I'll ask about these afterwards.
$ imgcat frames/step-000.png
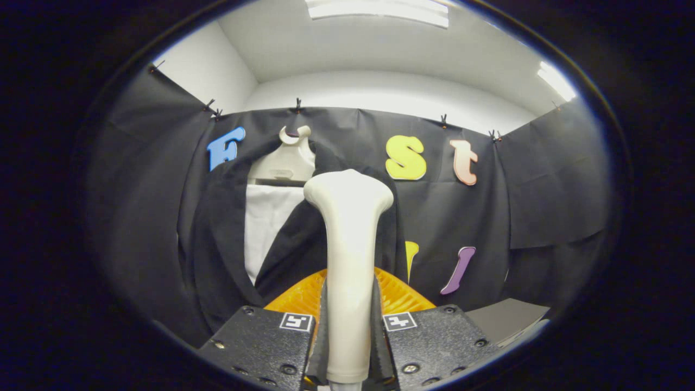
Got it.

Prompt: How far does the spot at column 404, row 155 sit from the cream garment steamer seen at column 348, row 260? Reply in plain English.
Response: In the real scene, the cream garment steamer seen at column 348, row 260 and the spot at column 404, row 155 are separated by 73.6 cm, point to point.

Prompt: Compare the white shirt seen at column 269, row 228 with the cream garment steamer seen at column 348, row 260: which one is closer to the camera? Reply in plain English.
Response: Of the white shirt seen at column 269, row 228 and the cream garment steamer seen at column 348, row 260, the shallower in depth is the cream garment steamer.

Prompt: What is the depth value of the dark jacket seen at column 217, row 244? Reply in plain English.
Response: The distance from the camera to the dark jacket seen at column 217, row 244 is 20.3 cm.

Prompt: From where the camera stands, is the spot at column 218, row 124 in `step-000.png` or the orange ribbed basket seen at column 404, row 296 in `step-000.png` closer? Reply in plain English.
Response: Looking at the spot at column 218, row 124 in `step-000.png` and the orange ribbed basket seen at column 404, row 296 in `step-000.png`, the camera sits closer to the orange ribbed basket seen at column 404, row 296 in `step-000.png`.

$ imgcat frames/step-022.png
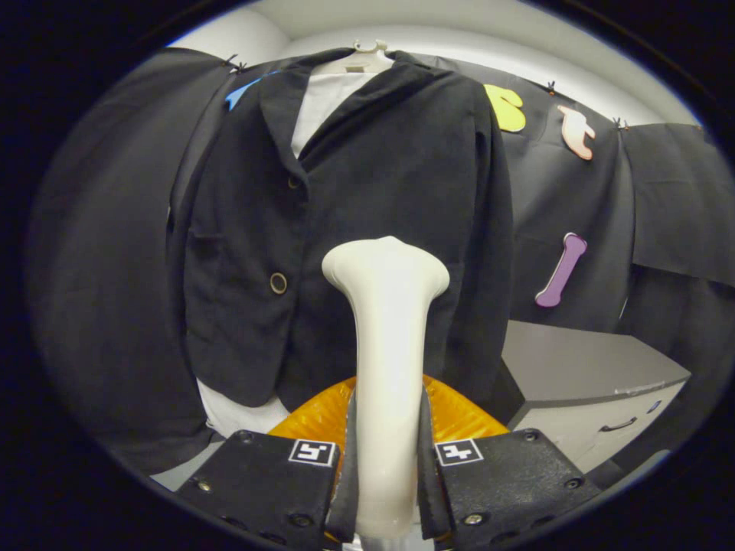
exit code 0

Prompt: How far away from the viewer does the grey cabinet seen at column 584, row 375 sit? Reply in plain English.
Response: Measured from the camera, the grey cabinet seen at column 584, row 375 is 20.7 cm away.

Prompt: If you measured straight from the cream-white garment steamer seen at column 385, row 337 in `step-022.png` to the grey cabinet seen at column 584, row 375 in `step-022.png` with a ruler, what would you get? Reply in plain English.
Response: As the crow flies, the cream-white garment steamer seen at column 385, row 337 in `step-022.png` to the grey cabinet seen at column 584, row 375 in `step-022.png` is 32.0 cm.

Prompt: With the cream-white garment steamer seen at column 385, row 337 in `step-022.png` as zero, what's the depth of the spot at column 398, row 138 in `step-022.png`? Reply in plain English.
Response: Taking the cream-white garment steamer seen at column 385, row 337 in `step-022.png` as the reference, the spot at column 398, row 138 in `step-022.png` is farther away by 10.7 cm.

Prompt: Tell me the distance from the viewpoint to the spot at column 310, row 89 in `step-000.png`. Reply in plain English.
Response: Seen from the camera, the spot at column 310, row 89 in `step-000.png` lies at a depth of 133.2 cm.

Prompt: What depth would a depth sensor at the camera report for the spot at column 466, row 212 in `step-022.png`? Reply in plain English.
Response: The camera is separated from the spot at column 466, row 212 in `step-022.png` by 24.9 cm.

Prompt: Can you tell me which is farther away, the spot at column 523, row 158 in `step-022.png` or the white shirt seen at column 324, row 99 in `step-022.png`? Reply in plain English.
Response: Of the spot at column 523, row 158 in `step-022.png` and the white shirt seen at column 324, row 99 in `step-022.png`, the one with the larger depth is the spot at column 523, row 158 in `step-022.png`.

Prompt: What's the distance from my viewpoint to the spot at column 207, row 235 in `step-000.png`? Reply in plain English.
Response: The distance between the lens and the spot at column 207, row 235 in `step-000.png` is 21.4 cm.

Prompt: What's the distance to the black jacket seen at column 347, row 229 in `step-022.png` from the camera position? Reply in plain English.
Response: The black jacket seen at column 347, row 229 in `step-022.png` is at a depth of 23.5 cm.

